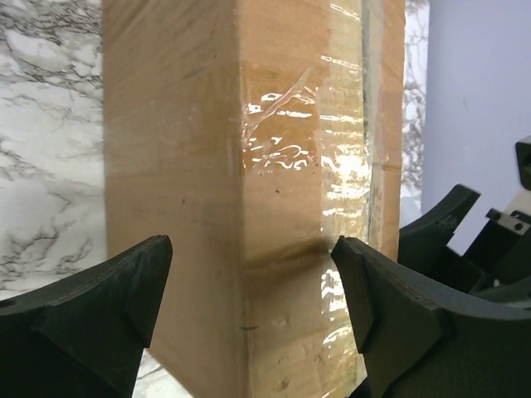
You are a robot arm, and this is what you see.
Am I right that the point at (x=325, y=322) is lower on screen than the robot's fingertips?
Yes.
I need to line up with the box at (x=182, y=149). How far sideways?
Roughly 3.4 cm left for the box at (x=182, y=149).
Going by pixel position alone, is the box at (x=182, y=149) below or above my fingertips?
The box at (x=182, y=149) appears above the fingertips in the picture.
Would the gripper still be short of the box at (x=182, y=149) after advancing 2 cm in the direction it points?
yes
